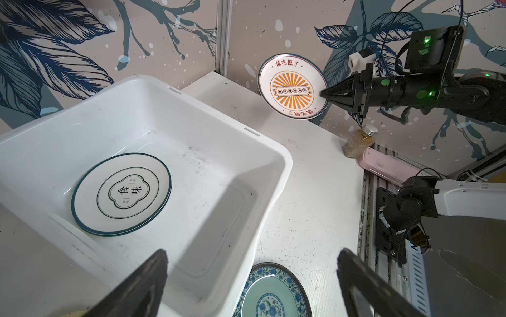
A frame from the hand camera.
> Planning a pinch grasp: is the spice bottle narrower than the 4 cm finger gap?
No.
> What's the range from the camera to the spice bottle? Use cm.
57 cm.
